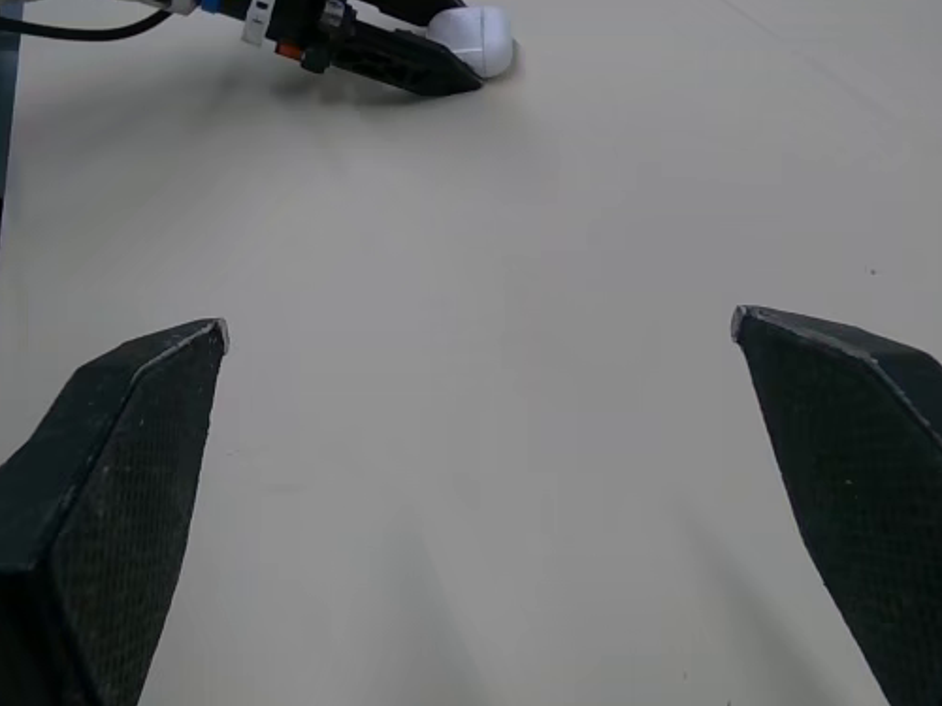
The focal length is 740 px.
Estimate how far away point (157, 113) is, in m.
0.41
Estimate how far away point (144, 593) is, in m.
0.07
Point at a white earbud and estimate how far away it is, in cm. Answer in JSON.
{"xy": [477, 34], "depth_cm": 37.7}
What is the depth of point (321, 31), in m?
0.35
